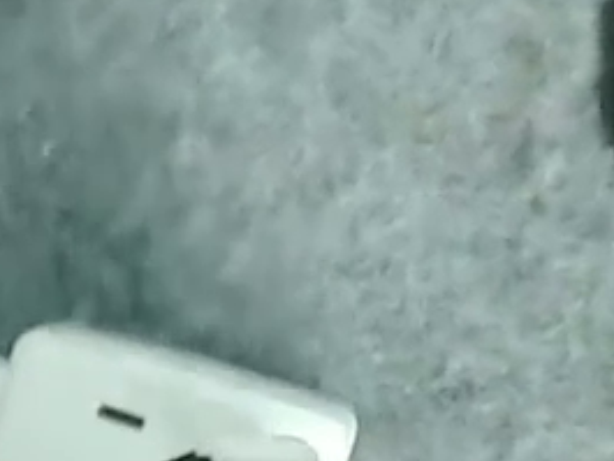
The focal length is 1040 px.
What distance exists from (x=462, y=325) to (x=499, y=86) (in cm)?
3.5

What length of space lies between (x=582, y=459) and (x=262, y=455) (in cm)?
5.6

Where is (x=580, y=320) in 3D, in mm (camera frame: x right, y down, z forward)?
(39, 13, 148)

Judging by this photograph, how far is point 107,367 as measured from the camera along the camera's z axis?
14.5 cm

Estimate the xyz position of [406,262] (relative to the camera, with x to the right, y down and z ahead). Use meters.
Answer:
(0.014, 0.005, 0.151)

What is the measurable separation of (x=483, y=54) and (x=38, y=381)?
0.252ft

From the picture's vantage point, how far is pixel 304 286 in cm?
15.5

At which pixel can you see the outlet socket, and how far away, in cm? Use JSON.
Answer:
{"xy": [89, 413], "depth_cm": 14.5}

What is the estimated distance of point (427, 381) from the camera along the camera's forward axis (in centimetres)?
15.4

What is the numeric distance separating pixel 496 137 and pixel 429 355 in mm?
33

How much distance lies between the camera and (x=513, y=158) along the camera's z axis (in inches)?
5.70

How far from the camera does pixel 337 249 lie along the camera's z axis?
15.2cm

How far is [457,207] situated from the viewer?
0.485 ft

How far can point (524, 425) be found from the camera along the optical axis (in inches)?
6.01

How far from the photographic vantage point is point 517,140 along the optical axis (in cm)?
14.4
